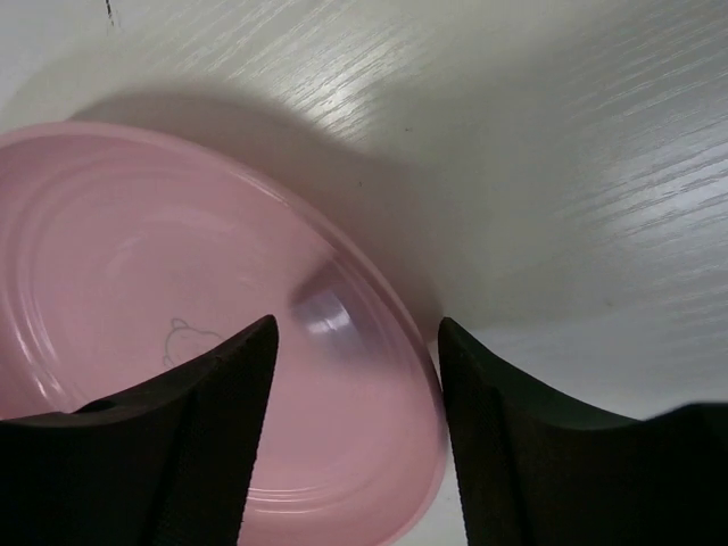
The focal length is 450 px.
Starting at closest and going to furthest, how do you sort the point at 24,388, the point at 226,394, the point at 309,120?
the point at 226,394 → the point at 309,120 → the point at 24,388

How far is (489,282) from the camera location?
0.140m

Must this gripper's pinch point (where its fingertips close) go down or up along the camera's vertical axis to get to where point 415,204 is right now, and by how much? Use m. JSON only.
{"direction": "up", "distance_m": 0.039}

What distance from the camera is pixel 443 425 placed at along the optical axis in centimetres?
16.0

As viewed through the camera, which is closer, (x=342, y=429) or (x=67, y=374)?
(x=342, y=429)

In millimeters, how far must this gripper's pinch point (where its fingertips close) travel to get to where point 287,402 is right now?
54

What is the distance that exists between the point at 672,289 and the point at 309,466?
154 mm

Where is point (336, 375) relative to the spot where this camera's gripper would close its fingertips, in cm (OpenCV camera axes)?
(-0.8, 2.1, 1.8)

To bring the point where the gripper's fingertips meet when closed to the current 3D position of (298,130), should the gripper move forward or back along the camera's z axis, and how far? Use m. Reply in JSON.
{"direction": "back", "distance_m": 0.019}

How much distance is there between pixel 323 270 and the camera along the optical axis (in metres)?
0.147

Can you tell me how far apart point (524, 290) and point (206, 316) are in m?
0.115

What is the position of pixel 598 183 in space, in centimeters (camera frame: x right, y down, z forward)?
(6.0, -2.3, 11.9)

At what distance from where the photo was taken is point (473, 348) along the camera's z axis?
11.2cm

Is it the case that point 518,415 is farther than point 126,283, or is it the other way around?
point 126,283

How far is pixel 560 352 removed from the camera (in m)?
0.146

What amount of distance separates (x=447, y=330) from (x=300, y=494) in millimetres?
124

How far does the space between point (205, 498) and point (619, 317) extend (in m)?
0.122

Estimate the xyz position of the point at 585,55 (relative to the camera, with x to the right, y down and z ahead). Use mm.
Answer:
(51, -51, 106)

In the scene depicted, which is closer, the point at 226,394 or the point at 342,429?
the point at 226,394

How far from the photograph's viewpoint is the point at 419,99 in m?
0.119

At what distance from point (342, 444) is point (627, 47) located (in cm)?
16.4

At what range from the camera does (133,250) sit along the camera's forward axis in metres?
0.162

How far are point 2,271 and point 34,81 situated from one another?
0.083 m

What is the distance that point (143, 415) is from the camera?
0.068 meters

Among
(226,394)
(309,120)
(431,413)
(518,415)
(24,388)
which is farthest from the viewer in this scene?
(24,388)

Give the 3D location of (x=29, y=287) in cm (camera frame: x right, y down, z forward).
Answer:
(-14.3, 0.7, 18.2)

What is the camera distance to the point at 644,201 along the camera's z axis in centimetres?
11.8
